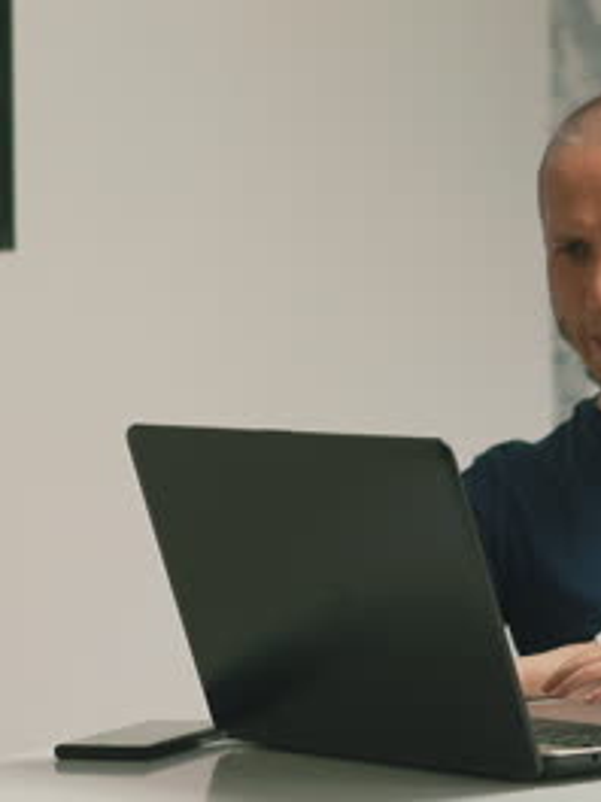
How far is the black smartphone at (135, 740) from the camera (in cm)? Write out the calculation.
Edge pixels: (54, 754), (217, 730)
Physical span across the line of sight ≈ 8.9 cm
Apparent span = √((217 - 54)² + (754 - 730)²) = 165 px
Focal length ≈ 4750 px
Depth = focal length × physical span / apparent span = 4750 × 8.9 / 165 = 256.2 cm
